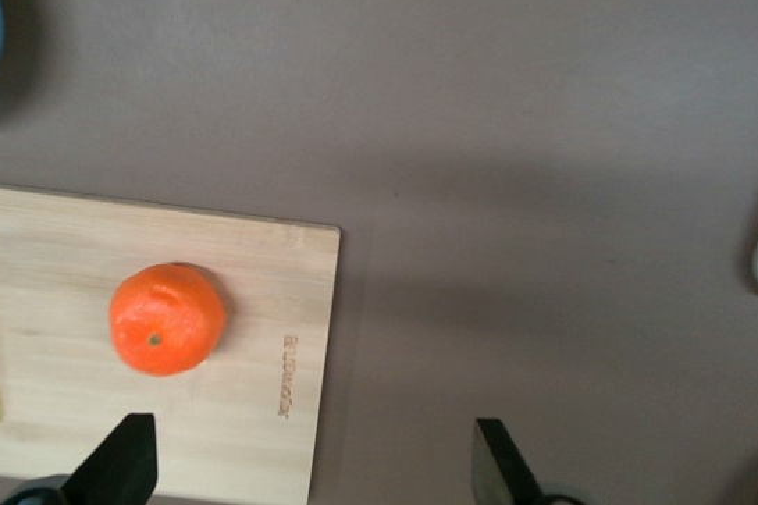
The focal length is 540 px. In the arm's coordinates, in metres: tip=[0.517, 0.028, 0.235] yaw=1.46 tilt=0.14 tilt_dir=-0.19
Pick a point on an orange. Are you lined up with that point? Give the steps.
Orange: pixel (167, 310)
Spot straight below the gripper: (337, 260)
Error right in the picture ~ -0.108 m
Error up in the picture ~ -0.017 m
Picture right, in the arm's axes = (cos(yaw), sin(yaw)) = (cos(1.46), sin(1.46)) = (0.111, 0.994)
Picture up, in the arm's axes = (-sin(yaw), cos(yaw)) = (-0.994, 0.111)
Move = error right * picture right + error up * picture up = -0.108 * (0.111, 0.994) + (-0.017) * (-0.994, 0.111) = (0.005, -0.109) m
Target = tip + move = (0.517, 0.028) + (0.005, -0.109) = (0.522, -0.081) m
Distance to move = sqrt(0.005**2 + (-0.109)**2) = 0.109 m
Lined up (within 0.02 m)? 0.109 >= 0.02, so no
